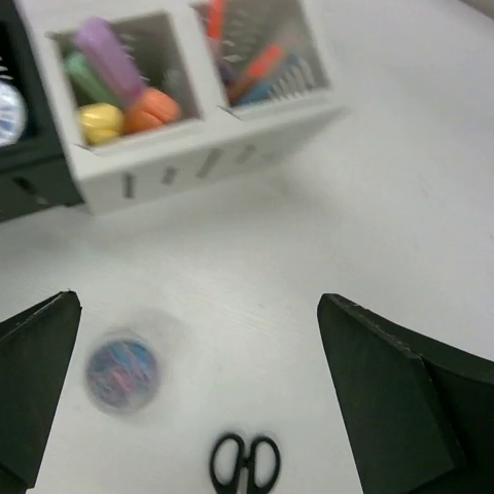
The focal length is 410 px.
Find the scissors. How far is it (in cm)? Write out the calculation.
Pixel: (244, 462)
Opposite edges: (210, 463), (280, 463)
Span in pixels = 280 - 210 = 70 px
True span: about 6.3 cm
Depth = focal length * true span / span in pixels = 410 * 6.3 / 70 = 36.9 cm
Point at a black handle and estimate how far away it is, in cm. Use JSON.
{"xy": [262, 439], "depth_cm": 35.8}
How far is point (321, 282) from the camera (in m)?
0.390
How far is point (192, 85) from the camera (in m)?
0.255
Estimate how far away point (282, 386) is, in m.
0.373
